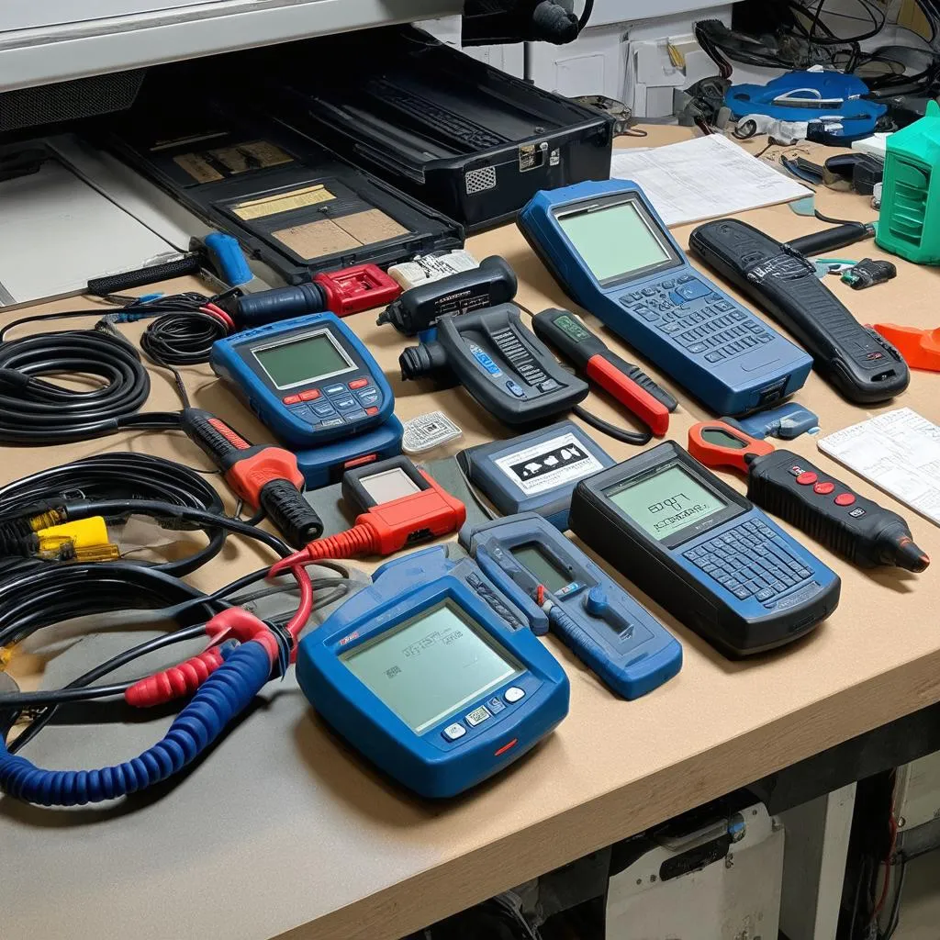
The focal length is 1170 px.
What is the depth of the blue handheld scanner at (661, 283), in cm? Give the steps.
Endpoints: (540, 190), (763, 410)
Physical size ~ 30.2 cm
Size in the image = sqrt((763 - 540)**2 + (410 - 190)**2) = 313 px
Depth = focal length * physical size / size in the image = 1170 * 30.2 / 313 = 112.9 cm
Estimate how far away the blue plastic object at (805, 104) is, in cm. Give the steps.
Endpoints: (728, 87), (881, 120)
Physical size ~ 21.8 cm
Size in the image = sqrt((881 - 728)**2 + (120 - 87)**2) = 157 px
Depth = focal length * physical size / size in the image = 1170 * 21.8 / 157 = 162.5 cm
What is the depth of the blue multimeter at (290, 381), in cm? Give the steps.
Endpoints: (213, 346), (393, 413)
Physical size ~ 16.4 cm
Size in the image = sqrt((393 - 213)**2 + (413 - 346)**2) = 192 px
Depth = focal length * physical size / size in the image = 1170 * 16.4 / 192 = 99.9 cm
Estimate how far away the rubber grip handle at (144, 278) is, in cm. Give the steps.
Endpoints: (87, 292), (200, 261)
Physical size ~ 12.6 cm
Size in the image = sqrt((200 - 87)**2 + (292 - 261)**2) = 117 px
Depth = focal length * physical size / size in the image = 1170 * 12.6 / 117 = 126.0 cm
